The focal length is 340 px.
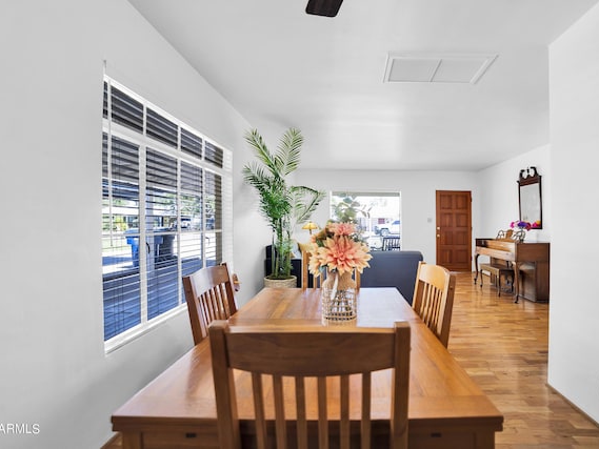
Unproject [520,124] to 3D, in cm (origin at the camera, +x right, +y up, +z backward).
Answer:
(276, 125, -422)

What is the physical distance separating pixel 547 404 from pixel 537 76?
248cm

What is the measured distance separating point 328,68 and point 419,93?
3.40 ft

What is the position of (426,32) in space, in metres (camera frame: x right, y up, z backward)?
(0.80, 1.21, -2.12)

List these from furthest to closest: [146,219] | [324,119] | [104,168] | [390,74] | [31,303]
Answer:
[324,119] > [390,74] > [146,219] > [104,168] > [31,303]

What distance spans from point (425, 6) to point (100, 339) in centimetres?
244

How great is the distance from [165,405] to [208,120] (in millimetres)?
2675

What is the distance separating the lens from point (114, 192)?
183cm

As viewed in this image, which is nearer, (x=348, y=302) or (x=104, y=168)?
(x=348, y=302)

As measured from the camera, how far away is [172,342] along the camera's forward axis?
2.39 meters

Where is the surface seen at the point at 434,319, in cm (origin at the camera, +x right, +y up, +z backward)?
(56, -40, -142)

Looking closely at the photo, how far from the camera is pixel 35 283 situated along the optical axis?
1.30 meters

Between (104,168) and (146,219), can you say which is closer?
(104,168)

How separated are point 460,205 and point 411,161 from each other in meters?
2.11

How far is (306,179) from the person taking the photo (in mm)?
8085

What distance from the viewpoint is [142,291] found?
6.94 ft

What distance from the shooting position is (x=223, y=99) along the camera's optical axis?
134 inches

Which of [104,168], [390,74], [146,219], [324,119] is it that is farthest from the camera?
[324,119]

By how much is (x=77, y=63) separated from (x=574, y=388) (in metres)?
3.19

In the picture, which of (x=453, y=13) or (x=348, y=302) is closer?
(x=348, y=302)

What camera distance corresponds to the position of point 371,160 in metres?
6.70

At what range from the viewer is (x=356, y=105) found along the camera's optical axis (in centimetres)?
350

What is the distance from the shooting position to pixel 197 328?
1.32 m
